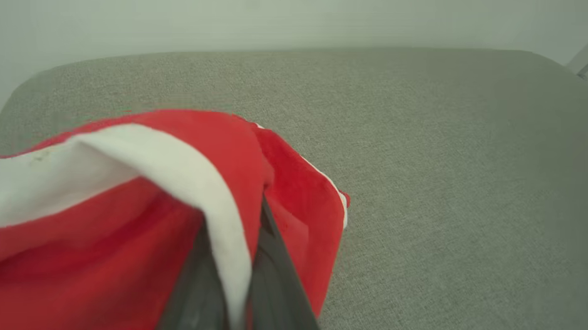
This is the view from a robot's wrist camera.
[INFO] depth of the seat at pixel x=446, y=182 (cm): 29.3
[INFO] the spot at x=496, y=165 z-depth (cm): 33.0
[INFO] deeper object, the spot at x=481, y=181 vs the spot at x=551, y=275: spot at x=481, y=181
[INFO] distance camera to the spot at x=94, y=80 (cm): 24.4
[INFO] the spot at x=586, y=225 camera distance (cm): 31.6
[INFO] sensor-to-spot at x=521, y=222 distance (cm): 29.1
